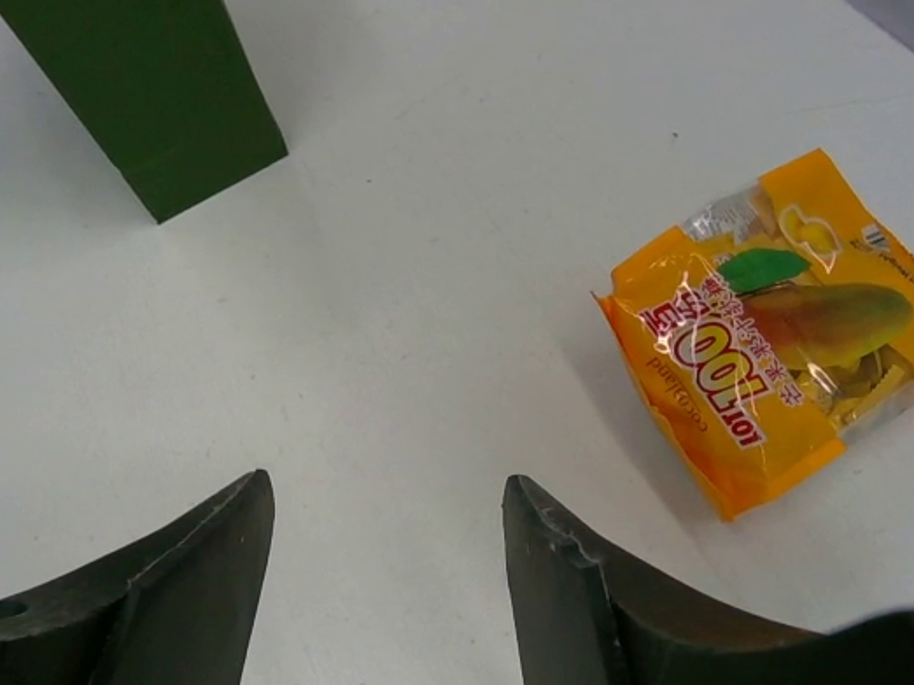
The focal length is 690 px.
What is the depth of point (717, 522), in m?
0.364
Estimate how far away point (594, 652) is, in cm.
7.7
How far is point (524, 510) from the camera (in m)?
0.126
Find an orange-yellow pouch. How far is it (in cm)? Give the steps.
Pixel: (778, 324)
Edges: (703, 210), (857, 432)
Apparent size = √((857 − 703)² + (432 − 210)²) = 270 px
True size ≈ 12.6 cm
Distance = focal length × true size ÷ apparent size = 690 × 12.6 ÷ 270 = 32.2 cm
